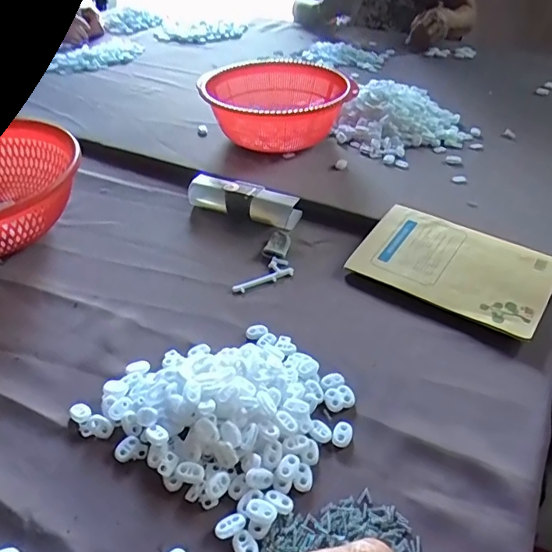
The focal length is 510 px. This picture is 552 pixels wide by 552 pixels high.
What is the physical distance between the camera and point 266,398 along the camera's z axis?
42.8 centimetres

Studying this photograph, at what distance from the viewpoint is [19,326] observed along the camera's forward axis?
53.8 centimetres

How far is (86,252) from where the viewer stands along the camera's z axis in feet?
2.114

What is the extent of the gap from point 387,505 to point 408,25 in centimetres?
146.0

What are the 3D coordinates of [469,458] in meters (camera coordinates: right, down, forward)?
(0.157, 0.148, 0.411)

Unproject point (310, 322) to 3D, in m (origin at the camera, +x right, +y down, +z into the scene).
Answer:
(0.037, 0.049, 0.535)

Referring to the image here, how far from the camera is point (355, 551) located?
0.913 ft

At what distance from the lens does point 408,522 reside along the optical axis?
1.218 ft

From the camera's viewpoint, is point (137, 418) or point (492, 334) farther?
point (492, 334)

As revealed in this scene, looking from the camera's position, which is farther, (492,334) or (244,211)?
(244,211)

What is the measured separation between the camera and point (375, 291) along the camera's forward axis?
0.575 m

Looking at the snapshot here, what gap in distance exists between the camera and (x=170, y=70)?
1173 mm

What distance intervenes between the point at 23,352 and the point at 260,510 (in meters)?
0.295

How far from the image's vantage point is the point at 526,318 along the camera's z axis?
0.517 metres

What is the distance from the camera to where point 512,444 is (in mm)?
419

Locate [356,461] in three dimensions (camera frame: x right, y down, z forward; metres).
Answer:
(0.066, 0.151, 0.412)

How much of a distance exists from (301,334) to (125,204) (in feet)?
1.208

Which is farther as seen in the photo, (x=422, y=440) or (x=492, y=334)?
(x=492, y=334)

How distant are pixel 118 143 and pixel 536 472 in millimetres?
771

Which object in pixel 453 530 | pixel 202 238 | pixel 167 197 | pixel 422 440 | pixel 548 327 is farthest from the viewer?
pixel 167 197

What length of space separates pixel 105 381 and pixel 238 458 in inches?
6.03

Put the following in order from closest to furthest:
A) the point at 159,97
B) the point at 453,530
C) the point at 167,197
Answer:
the point at 453,530 → the point at 167,197 → the point at 159,97

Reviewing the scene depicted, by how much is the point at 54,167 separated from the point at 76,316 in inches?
10.87
